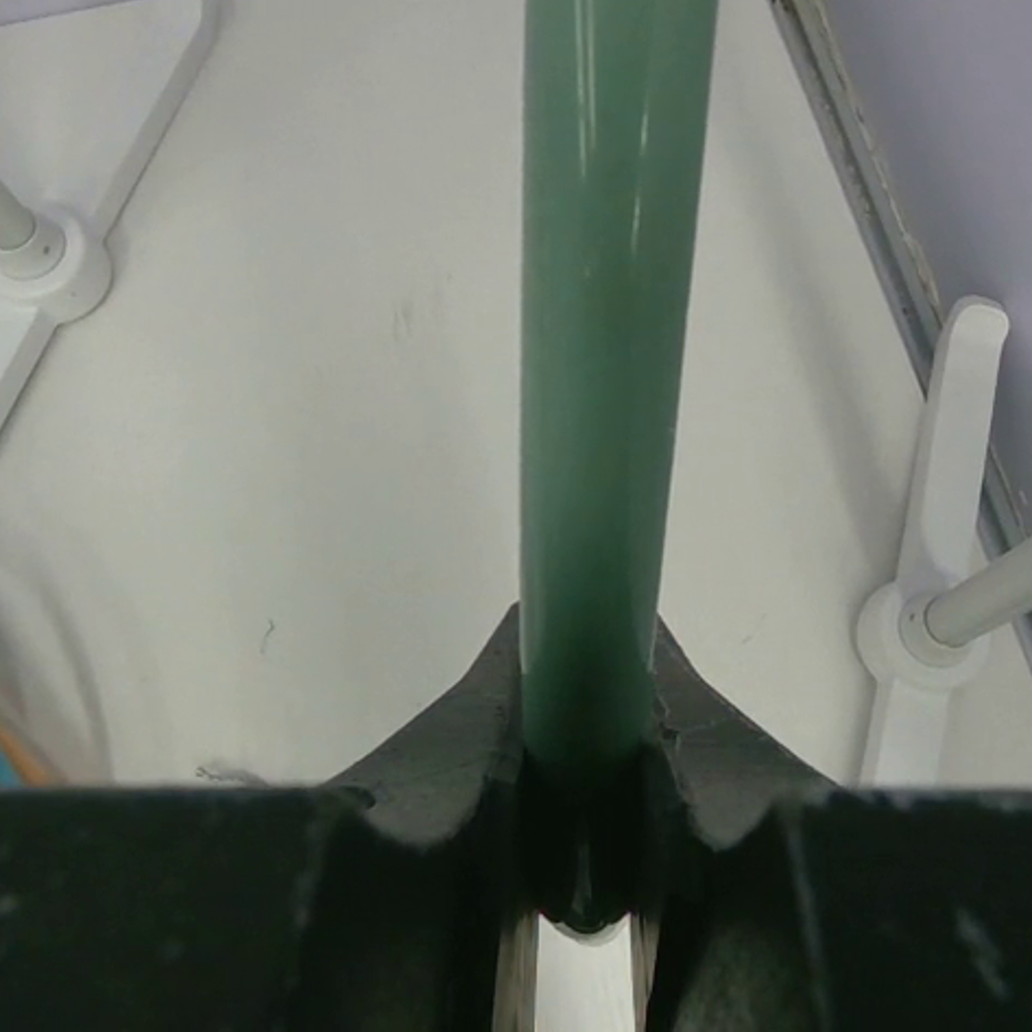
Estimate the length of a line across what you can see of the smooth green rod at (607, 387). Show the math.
Real size ≈ 1.3 cm
Endpoints: (521, 385), (676, 389)
Apparent size = √((676 - 521)² + (389 - 385)²) = 155 px
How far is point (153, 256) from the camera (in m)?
0.51
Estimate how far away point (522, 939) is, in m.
0.09
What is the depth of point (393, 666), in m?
0.46
